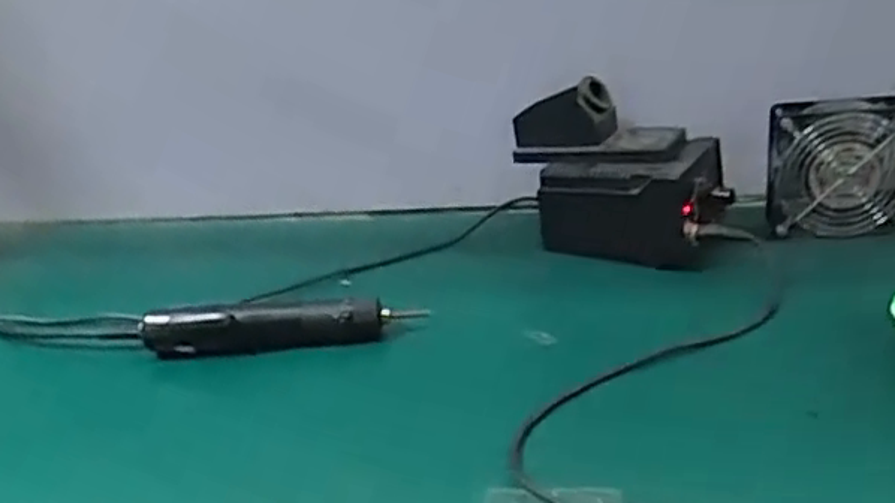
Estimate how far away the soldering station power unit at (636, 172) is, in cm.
83.7
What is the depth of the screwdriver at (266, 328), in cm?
74.7
